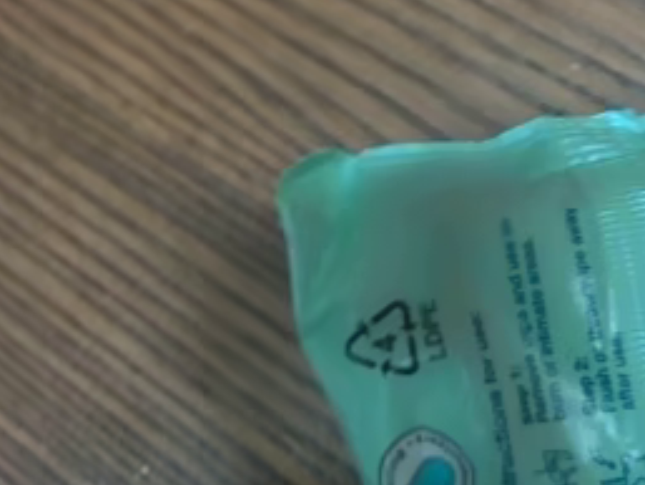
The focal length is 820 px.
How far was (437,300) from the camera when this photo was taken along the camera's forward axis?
3.82 inches

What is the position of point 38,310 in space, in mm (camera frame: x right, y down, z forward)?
(-48, 11, 140)

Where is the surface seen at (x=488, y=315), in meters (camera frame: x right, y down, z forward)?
(0.020, 0.009, 0.095)

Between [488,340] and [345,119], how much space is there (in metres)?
0.048

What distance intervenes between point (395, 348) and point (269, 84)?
0.175 ft

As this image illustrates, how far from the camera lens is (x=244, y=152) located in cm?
13.2

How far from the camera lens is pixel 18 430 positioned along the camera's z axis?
5.49 inches

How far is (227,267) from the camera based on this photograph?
0.132 m

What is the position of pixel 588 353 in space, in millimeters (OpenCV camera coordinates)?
(31, 13, 93)

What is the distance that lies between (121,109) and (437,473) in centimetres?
8.0

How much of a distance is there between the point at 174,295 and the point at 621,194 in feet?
0.239

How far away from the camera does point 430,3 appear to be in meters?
0.126

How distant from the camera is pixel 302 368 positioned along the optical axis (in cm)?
12.8

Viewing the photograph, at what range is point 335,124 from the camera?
0.128m

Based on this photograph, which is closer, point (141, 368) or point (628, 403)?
point (628, 403)

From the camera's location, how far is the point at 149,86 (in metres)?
0.137

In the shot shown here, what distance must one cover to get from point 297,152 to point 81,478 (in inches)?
2.53

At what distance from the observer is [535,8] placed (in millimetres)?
121

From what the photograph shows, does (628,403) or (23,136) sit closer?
(628,403)
